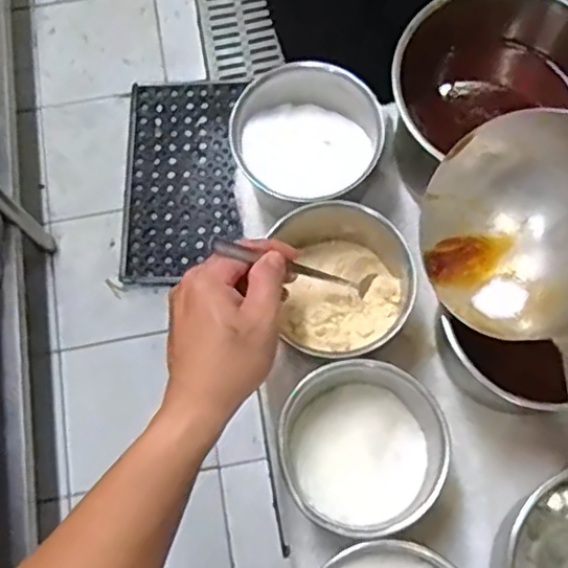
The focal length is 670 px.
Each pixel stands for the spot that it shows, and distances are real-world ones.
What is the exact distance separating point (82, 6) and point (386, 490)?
135.1 centimetres

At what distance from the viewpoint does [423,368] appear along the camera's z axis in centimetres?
53.8

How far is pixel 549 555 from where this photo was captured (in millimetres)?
471

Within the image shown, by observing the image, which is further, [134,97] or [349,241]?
[134,97]

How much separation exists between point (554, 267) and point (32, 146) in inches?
49.26

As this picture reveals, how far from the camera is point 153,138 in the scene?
1.416 m

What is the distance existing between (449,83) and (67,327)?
3.187ft

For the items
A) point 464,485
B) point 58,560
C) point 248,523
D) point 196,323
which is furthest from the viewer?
point 248,523

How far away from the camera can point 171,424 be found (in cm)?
39.8

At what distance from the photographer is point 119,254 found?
1.359 meters

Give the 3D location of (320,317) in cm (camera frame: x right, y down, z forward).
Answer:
(2.8, 2.6, 50.1)

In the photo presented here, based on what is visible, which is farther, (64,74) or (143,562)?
(64,74)

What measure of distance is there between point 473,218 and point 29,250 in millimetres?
1007

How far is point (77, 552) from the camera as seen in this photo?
0.371 m

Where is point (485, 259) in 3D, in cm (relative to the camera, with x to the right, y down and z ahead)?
(13.5, -1.6, 43.8)

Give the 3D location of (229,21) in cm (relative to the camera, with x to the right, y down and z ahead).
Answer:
(-11.4, -56.5, 147.2)

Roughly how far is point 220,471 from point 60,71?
899 millimetres

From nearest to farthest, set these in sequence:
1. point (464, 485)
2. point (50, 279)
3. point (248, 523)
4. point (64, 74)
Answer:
point (464, 485), point (248, 523), point (50, 279), point (64, 74)

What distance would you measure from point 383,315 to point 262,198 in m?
0.149

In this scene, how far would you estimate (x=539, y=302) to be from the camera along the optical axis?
1.351 ft

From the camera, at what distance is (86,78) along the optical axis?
1453 millimetres

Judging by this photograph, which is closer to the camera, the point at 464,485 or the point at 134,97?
the point at 464,485

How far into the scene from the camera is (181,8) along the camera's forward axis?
1483 mm
